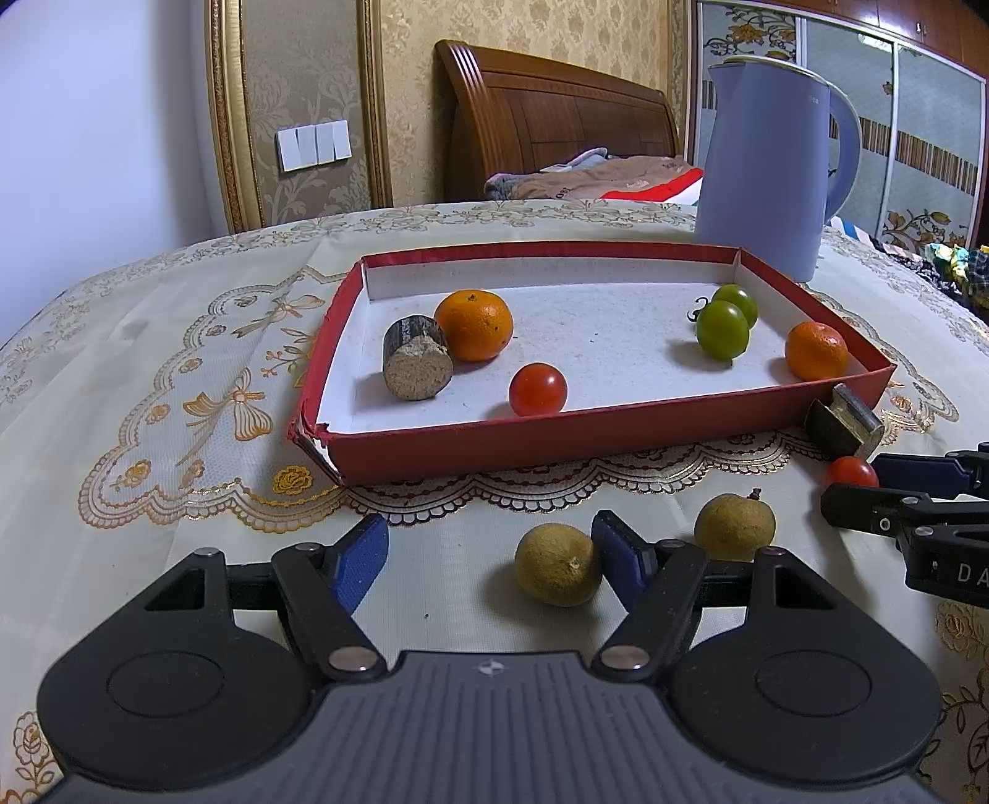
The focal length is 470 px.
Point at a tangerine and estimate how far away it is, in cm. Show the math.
Pixel: (475, 319)
Edges: (460, 290), (491, 357)
Span in the image = √((491 − 460)² + (357 − 290)²) = 74 px
Physical span ≈ 4.0 cm
Depth = focal length × physical span / span in the image = 470 × 4.0 / 74 = 25.4 cm
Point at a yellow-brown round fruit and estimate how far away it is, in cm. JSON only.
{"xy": [557, 562], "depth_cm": 13.4}
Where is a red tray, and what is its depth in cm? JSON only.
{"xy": [599, 311], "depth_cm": 30.6}
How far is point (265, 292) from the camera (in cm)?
36.4
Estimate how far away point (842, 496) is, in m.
0.15
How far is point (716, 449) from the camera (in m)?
0.20
